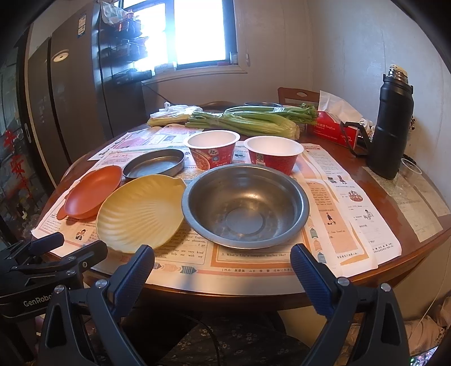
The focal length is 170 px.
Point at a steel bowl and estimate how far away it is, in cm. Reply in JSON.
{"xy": [240, 206], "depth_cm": 24.1}
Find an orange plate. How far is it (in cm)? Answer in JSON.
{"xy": [86, 197], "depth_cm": 26.7}
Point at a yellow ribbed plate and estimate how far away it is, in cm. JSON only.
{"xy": [141, 212], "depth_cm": 23.3}
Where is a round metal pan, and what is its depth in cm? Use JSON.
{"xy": [166, 162], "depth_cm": 36.9}
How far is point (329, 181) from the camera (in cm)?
28.4
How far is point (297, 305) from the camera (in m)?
0.15
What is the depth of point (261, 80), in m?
1.21
